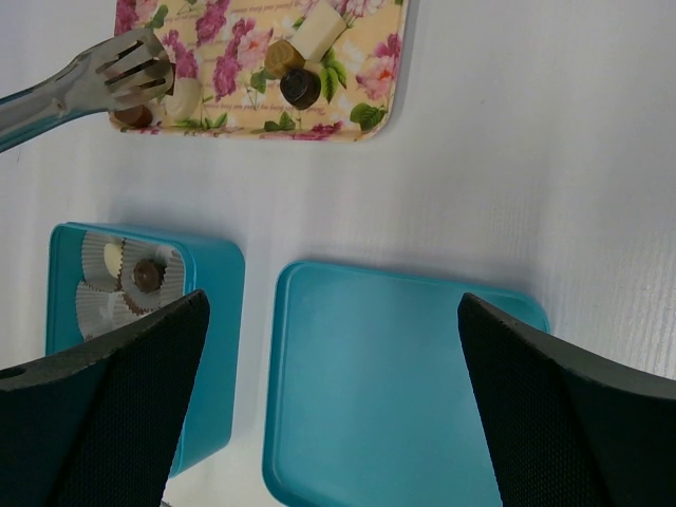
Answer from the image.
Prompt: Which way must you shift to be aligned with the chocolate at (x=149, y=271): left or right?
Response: left

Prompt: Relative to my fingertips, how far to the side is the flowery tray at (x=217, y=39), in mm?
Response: left 100 mm

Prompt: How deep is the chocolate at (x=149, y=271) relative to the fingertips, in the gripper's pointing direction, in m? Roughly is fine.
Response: 0.14 m

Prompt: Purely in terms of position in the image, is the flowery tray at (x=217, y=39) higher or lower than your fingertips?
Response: higher

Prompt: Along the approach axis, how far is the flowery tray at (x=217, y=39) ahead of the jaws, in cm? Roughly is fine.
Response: 27 cm

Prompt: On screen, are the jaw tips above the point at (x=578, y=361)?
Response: yes

